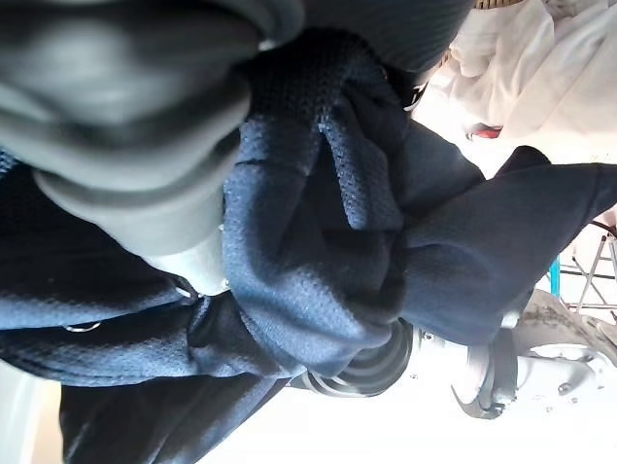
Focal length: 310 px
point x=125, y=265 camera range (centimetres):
8.6
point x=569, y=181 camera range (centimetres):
12.4
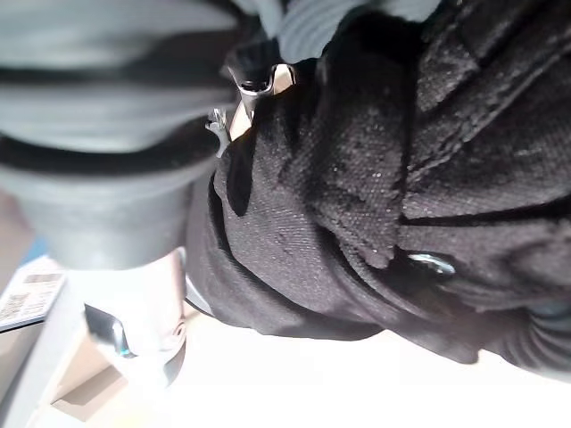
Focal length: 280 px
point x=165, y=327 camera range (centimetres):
11.6
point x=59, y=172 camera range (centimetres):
6.4
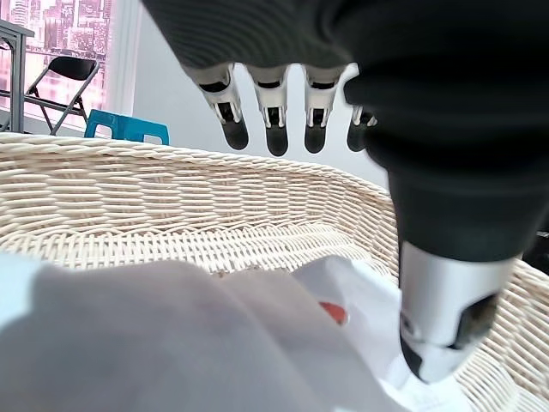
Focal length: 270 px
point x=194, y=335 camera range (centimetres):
11.4
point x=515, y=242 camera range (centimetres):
5.8
